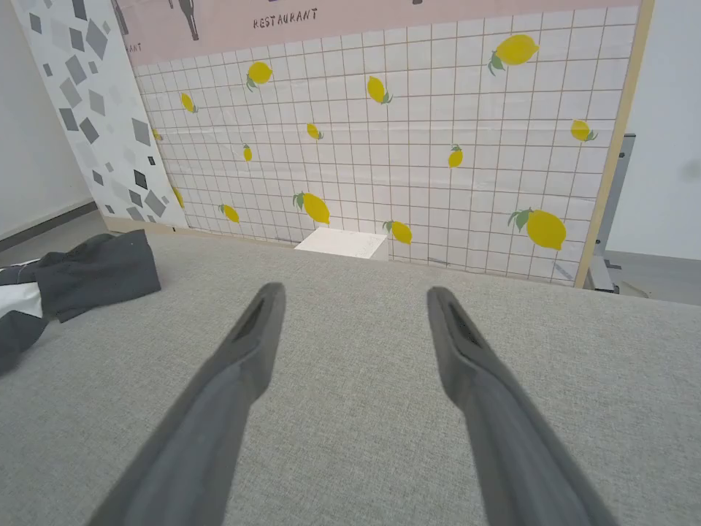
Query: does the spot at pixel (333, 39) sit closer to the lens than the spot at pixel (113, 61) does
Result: Yep
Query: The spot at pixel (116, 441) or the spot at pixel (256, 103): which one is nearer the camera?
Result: The spot at pixel (116, 441)
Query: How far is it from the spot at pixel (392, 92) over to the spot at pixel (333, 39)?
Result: About 7.0 inches
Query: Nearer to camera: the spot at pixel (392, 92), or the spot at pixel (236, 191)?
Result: The spot at pixel (392, 92)
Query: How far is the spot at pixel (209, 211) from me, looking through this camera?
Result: About 49.5 inches
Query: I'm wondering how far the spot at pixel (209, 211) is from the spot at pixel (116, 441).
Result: About 43.8 inches
